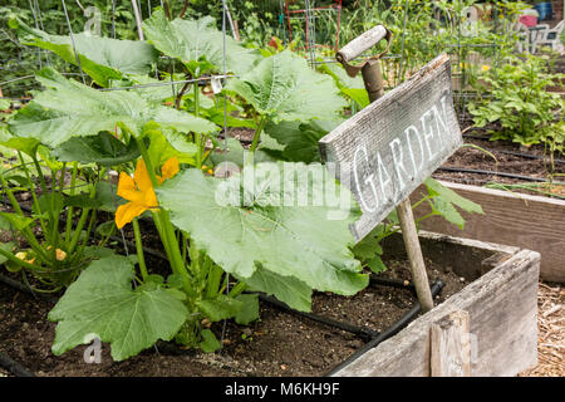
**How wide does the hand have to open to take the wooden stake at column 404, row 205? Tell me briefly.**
About 0.03 metres.

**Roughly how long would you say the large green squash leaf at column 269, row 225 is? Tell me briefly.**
I'd guess 0.34 metres.

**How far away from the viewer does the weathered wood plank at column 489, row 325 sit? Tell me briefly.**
Maybe 1.68 metres.

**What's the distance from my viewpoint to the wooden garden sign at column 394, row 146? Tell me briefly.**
Maybe 1.51 metres.

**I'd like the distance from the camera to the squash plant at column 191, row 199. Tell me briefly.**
Looks like 1.32 metres.

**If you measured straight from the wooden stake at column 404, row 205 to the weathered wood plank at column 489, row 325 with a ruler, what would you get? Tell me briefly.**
Estimated: 0.31 metres.

